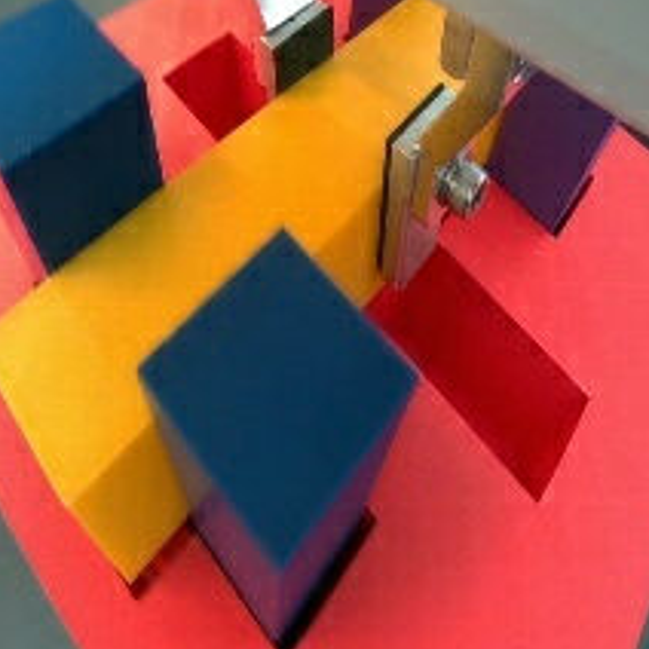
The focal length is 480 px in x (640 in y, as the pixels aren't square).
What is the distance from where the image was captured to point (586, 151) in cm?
14.7

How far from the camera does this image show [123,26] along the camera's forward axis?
0.595ft

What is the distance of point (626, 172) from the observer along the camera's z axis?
0.19 metres

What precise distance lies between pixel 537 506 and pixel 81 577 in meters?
0.12

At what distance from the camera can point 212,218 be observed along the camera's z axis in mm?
106

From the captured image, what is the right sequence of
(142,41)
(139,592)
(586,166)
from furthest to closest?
(142,41), (586,166), (139,592)

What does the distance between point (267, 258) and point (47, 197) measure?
45mm

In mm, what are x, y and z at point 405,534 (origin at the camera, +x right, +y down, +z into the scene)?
(21, 40, 124)

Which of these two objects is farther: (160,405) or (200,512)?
(200,512)

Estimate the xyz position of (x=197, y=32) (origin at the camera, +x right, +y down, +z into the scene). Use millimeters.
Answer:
(-50, -87, 185)

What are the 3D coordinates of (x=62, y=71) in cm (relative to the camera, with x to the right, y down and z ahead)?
(-5.2, -3.8, 9.3)

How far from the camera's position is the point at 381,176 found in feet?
0.38

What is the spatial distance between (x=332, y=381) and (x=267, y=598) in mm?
30

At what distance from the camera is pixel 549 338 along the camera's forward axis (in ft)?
0.50

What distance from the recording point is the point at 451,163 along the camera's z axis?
107 millimetres

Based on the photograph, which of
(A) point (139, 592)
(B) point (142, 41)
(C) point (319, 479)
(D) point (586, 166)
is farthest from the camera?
(B) point (142, 41)

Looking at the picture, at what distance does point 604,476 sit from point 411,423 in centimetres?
5.7

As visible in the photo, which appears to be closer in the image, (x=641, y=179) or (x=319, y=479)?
(x=319, y=479)

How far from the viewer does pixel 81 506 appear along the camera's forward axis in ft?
0.26

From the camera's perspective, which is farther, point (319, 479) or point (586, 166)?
point (586, 166)

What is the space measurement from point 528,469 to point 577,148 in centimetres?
8.1

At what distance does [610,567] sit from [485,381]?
0.203 ft

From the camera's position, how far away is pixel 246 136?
0.391 ft
